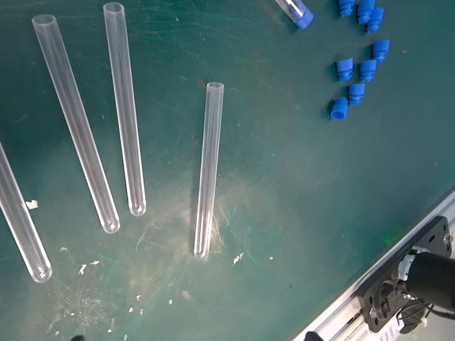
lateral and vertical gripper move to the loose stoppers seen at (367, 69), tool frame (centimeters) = 20 right and 5 up
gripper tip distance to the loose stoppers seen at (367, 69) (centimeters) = 34
